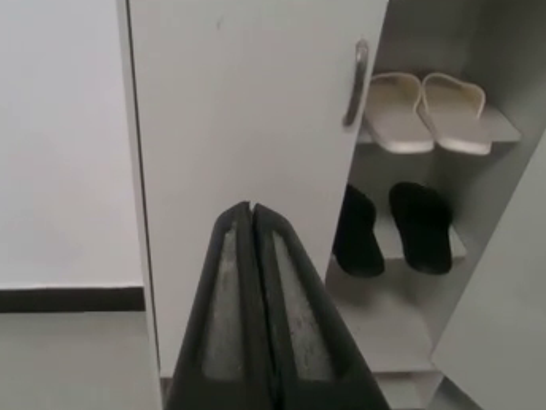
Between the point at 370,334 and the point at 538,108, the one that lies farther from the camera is the point at 370,334.
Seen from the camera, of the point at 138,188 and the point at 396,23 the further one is the point at 396,23.
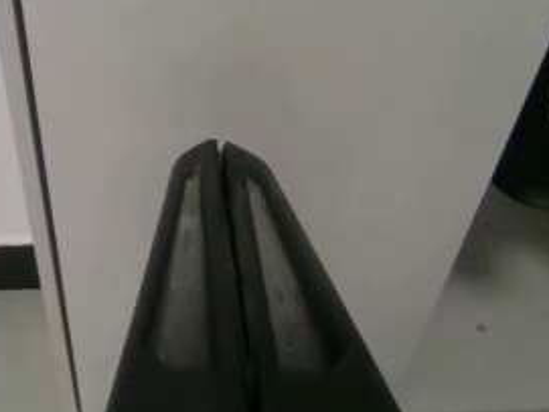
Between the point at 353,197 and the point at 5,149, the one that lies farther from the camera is the point at 5,149.
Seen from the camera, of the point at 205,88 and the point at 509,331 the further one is the point at 509,331.
